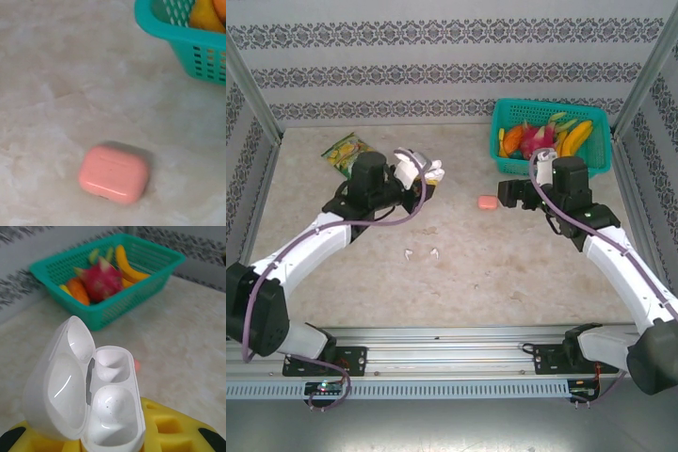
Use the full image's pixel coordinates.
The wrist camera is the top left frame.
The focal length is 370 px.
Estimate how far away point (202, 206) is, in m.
0.307
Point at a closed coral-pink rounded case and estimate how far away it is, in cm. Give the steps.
Location: (115, 173)
Endpoints: (82, 164), (146, 185)
Apparent size = √((146 - 82)² + (185 - 164)²) = 67 px
True size ≈ 5.8 cm
Distance from the camera = focal length · true size / apparent size = 370 · 5.8 / 67 = 32.0 cm
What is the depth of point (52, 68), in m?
0.421
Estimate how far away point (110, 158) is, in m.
0.327
